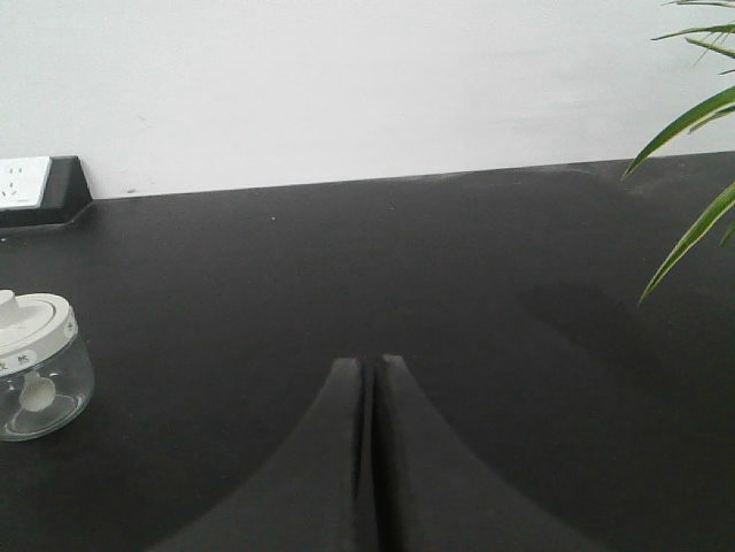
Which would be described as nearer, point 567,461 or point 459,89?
point 567,461

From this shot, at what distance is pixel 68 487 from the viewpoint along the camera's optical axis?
36.5cm

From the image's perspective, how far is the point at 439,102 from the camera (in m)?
0.822

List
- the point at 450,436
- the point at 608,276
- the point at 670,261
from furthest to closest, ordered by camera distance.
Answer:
the point at 608,276 > the point at 670,261 > the point at 450,436

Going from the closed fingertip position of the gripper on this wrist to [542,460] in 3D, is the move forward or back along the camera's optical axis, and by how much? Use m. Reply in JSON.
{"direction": "forward", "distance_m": 0.239}

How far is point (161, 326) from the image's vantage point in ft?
1.735

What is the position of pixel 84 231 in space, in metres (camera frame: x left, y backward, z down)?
(0.368, -0.741, -0.036)

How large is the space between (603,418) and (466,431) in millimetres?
94

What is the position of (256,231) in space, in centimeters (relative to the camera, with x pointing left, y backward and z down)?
(13.9, -70.7, -3.4)

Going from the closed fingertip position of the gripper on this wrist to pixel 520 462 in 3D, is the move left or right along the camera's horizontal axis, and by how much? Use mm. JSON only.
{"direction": "right", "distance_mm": 96}

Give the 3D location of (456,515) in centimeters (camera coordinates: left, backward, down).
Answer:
(-1.0, -6.7, 3.0)

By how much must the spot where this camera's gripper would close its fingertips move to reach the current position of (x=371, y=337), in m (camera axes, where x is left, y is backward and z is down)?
(-0.003, -0.372, 0.038)

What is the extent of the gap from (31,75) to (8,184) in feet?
0.496

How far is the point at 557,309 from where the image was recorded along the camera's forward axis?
512 millimetres

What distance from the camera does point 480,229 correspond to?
26.62 inches

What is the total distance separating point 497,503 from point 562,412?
1.167ft

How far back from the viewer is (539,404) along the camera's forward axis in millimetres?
405

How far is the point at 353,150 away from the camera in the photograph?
2.774 ft

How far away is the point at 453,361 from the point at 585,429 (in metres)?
0.111

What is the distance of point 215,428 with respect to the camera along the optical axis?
1.322 feet

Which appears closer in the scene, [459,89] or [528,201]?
[528,201]

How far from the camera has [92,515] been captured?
0.344 meters

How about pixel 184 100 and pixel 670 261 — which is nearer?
pixel 670 261

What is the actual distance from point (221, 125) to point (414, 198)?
0.298 metres

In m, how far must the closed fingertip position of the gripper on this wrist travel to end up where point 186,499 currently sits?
0.281

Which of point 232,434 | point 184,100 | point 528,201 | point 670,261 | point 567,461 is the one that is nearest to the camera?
point 567,461

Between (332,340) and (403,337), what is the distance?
0.203 feet
